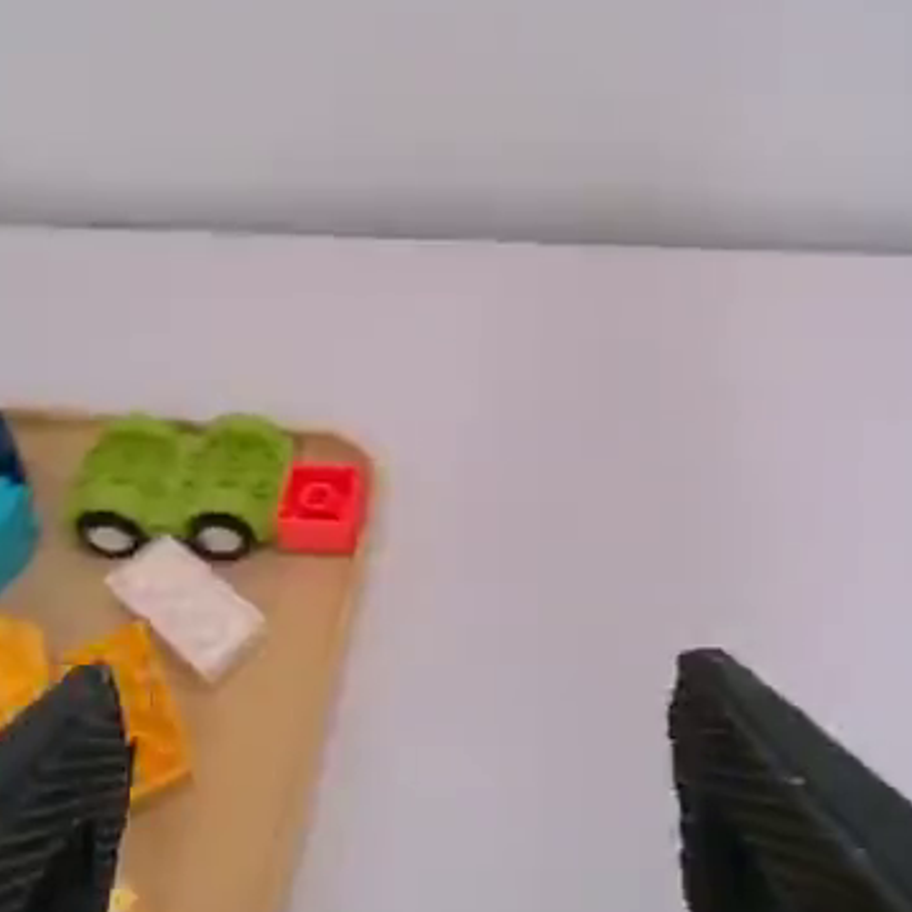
For the white brick at (189, 607), is its width over 2.1 inches? True or false? -> false
How much jaw opening does the small red brick at (319, 505) require? (Unit: inches) Tell me briefly. -> Best guess: 1.5 inches.
What is the depth value of the small red brick at (319, 505)? (Unit: inches) Answer in a sentence. -> That's 16.5 inches.
How far off is the white brick at (189, 607) from whoever took this picture? (Unit: inches) Tell me briefly. -> Roughly 15.3 inches.
